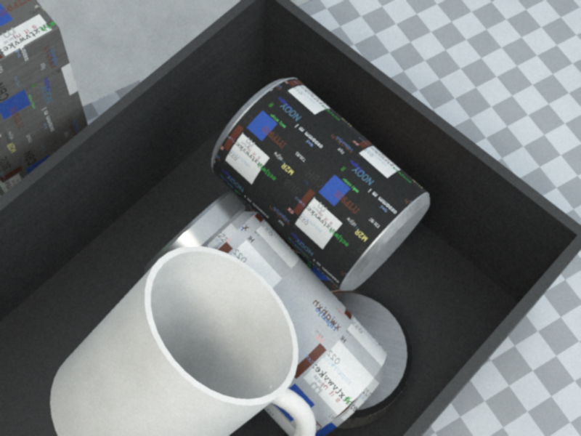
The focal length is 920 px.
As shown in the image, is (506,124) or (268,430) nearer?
(268,430)

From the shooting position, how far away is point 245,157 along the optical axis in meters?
0.508

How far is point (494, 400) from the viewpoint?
608 millimetres

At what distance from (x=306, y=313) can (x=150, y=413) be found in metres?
0.114

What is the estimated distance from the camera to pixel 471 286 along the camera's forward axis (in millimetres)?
638

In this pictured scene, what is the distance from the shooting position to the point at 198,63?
23.09 inches

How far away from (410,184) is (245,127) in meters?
0.096

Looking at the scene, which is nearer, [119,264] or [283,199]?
[283,199]

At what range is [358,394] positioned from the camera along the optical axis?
49.5 cm

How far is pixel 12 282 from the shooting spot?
0.588 meters

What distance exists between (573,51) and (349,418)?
359 mm

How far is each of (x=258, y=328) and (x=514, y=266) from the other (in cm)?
21.1

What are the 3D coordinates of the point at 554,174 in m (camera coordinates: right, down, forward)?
(0.196, -0.032, 0.683)

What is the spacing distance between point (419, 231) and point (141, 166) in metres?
0.200

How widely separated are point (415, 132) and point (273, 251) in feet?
0.445

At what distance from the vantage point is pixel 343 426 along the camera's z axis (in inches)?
22.96

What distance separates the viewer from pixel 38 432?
0.582 meters

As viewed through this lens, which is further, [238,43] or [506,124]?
[506,124]

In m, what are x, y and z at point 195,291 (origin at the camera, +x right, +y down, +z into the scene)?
(-0.049, 0.038, 0.478)

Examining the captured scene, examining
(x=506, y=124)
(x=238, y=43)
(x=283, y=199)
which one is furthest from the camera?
(x=506, y=124)

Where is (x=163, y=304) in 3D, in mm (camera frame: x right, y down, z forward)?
(-67, 45, 484)

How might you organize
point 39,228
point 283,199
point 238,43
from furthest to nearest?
point 238,43 > point 39,228 > point 283,199

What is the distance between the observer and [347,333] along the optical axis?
1.660 ft
